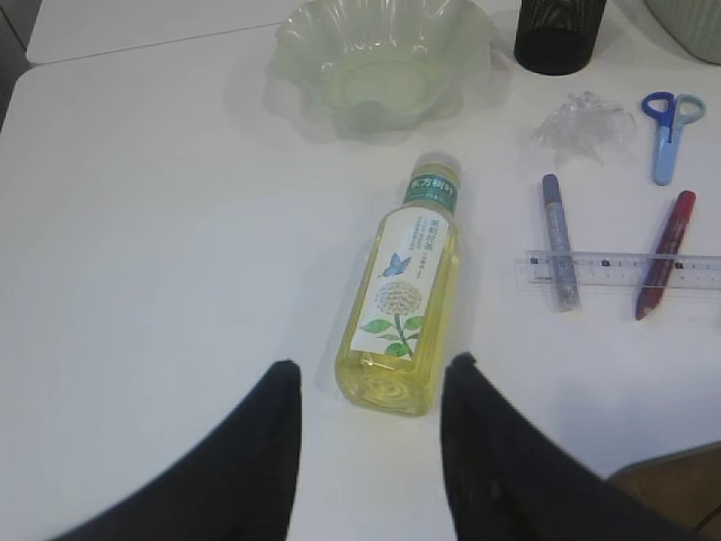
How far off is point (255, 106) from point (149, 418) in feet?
1.098

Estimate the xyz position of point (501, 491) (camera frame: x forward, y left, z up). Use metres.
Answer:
(0.075, -0.019, -0.032)

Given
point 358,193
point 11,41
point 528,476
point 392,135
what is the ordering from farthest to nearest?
point 11,41 → point 392,135 → point 358,193 → point 528,476

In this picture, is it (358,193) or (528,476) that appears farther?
(358,193)

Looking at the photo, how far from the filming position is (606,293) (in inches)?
15.96

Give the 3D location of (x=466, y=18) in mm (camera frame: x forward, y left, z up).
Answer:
(560, -106, 235)

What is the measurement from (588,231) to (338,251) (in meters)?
0.200

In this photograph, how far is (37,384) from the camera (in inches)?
15.60

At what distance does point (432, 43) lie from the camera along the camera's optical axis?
0.589 m

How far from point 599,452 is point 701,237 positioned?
0.658ft

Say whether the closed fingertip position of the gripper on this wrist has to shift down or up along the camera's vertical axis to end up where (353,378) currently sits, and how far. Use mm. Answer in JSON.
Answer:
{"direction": "down", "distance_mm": 43}

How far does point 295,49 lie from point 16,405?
398mm

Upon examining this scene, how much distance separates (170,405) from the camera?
378mm

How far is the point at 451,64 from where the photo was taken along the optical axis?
575mm

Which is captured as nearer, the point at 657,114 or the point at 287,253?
the point at 287,253

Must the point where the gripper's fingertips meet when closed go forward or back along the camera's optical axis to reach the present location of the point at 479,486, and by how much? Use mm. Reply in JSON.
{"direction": "back", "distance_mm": 32}

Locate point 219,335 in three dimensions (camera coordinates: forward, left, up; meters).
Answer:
(0.409, 0.105, -0.061)

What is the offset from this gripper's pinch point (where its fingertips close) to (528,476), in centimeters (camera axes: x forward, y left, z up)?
(-4.5, -2.0, 0.2)

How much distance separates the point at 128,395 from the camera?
0.385m

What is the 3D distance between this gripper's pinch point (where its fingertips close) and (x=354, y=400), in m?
0.245

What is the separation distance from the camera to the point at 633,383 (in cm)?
36.3

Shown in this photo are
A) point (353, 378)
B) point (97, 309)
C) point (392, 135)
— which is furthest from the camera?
point (392, 135)

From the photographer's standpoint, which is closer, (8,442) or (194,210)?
(8,442)

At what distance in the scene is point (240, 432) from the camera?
8.7cm

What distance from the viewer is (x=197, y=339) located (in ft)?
1.339

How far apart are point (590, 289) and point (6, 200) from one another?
51.5cm

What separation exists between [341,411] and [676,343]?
23.0 cm
